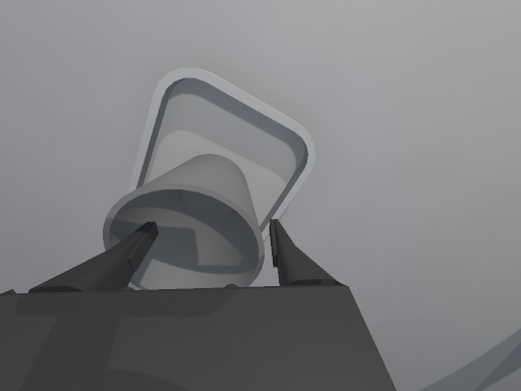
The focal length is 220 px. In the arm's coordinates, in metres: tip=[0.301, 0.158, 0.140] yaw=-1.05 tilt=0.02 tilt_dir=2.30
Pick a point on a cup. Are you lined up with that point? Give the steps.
Cup: at (192, 227)
Spot straight below the gripper: (225, 186)
Error right in the picture: about -0.026 m
Error up in the picture: about -0.028 m
Picture right, in the arm's axes = (cos(yaw), sin(yaw)) = (cos(-1.05), sin(-1.05)) = (0.498, -0.867)
Picture up, in the arm's axes = (-sin(yaw), cos(yaw)) = (0.867, 0.498)
Move = error right * picture right + error up * picture up = -0.026 * (0.498, -0.867) + (-0.028) * (0.867, 0.498) = (-0.037, 0.009) m
Target = tip + move = (0.301, 0.158) + (-0.037, 0.009) = (0.264, 0.167) m
Distance to move = sqrt((-0.037)^2 + 0.009^2) = 0.038 m
Lined up (within 0.02 m)? 0.038 >= 0.02, so no
